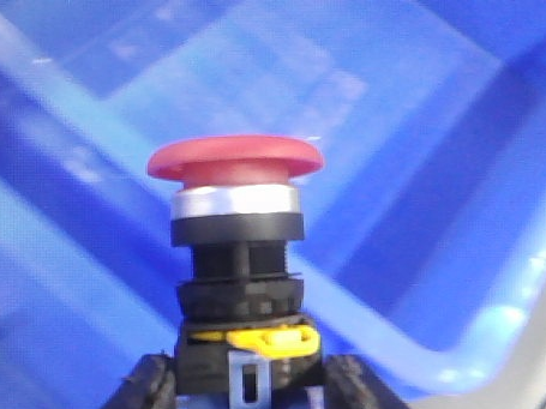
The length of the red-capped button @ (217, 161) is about 0.033 meters.
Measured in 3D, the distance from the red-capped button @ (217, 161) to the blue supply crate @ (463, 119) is 0.463 meters.
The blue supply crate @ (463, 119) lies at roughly 0.516 meters from the camera.
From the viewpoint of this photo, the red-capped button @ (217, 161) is 0.109 meters away.
